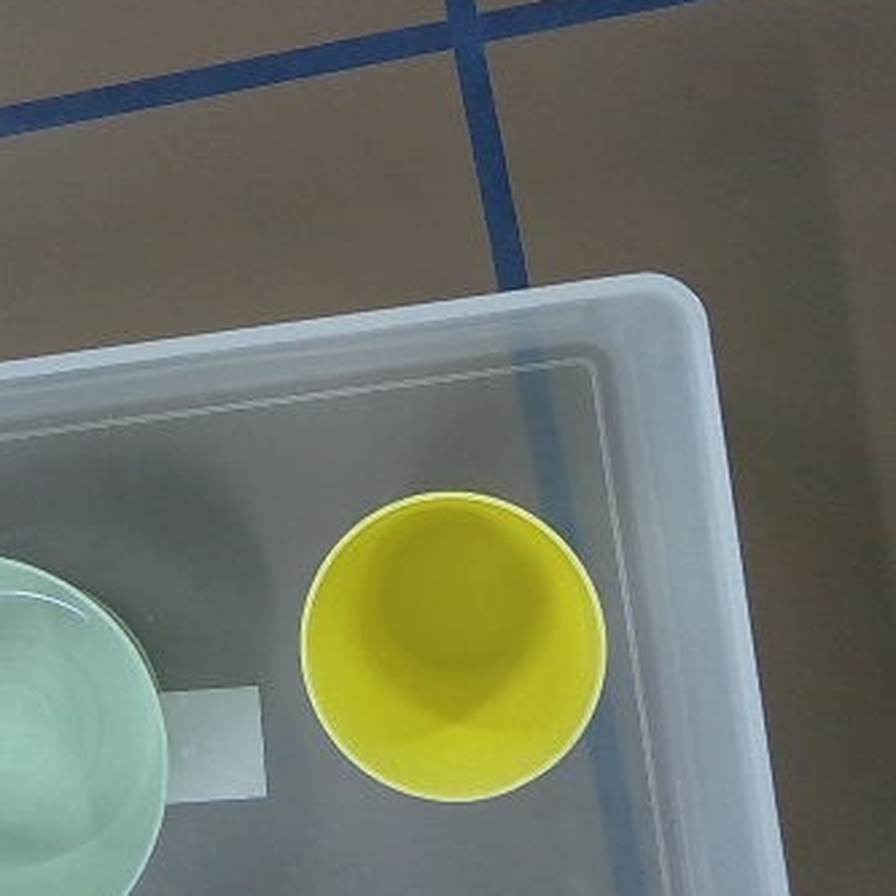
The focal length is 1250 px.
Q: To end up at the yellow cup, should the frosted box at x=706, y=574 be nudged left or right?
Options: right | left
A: left
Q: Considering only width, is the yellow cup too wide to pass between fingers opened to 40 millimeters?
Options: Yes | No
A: Yes
